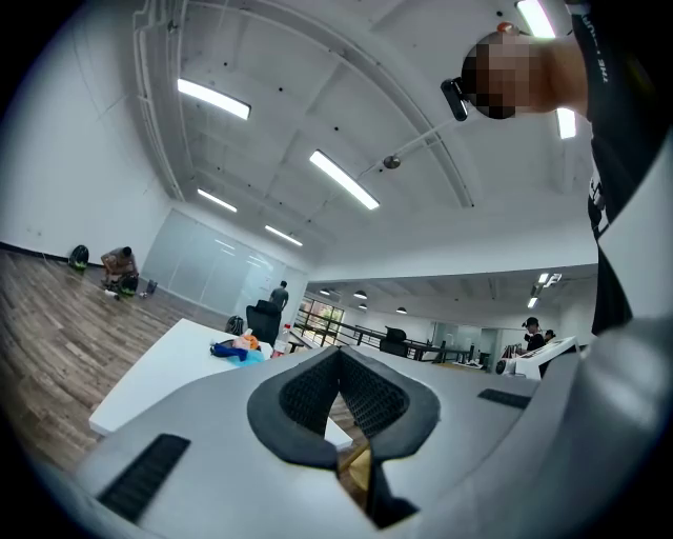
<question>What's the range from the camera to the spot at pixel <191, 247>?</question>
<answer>approx. 3.92 meters</answer>
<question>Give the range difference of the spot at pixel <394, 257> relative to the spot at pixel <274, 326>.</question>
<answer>approx. 1.24 meters</answer>
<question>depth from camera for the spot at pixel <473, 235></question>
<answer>approx. 2.05 meters</answer>
